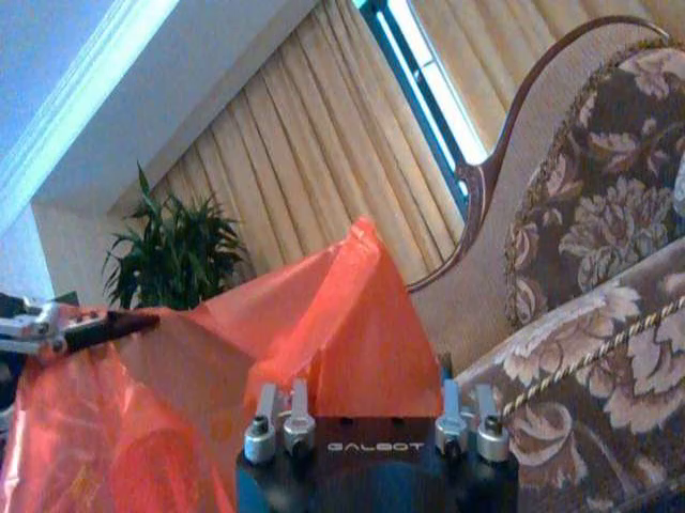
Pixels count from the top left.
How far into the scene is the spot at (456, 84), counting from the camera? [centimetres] 221.3 centimetres
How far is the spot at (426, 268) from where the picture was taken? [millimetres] 2252 millimetres
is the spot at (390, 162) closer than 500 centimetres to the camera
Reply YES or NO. YES
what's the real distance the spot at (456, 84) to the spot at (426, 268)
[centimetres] 90.2 centimetres
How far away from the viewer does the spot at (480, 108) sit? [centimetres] 215.7 centimetres
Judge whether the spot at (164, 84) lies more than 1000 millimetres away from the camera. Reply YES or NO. YES
